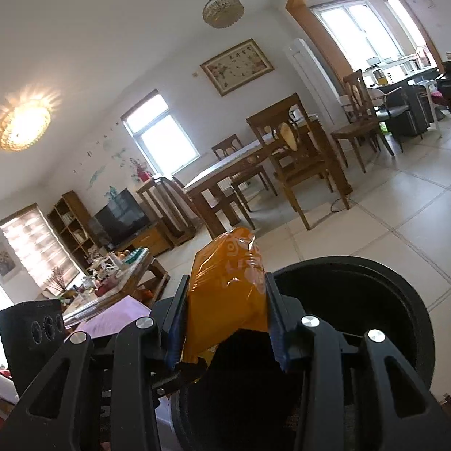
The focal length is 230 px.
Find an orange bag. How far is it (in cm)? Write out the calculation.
Position in the image: (227, 300)
Endpoints: (187, 292), (266, 299)
Span in the image = √((266 − 187)² + (299 − 292)²) = 79 px
Actual span ≈ 3.6 cm
Distance = focal length × actual span ÷ span in the image = 230 × 3.6 ÷ 79 = 10.5 cm
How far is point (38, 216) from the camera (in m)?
3.35
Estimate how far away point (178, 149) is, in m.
3.33
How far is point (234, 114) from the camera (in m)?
3.02
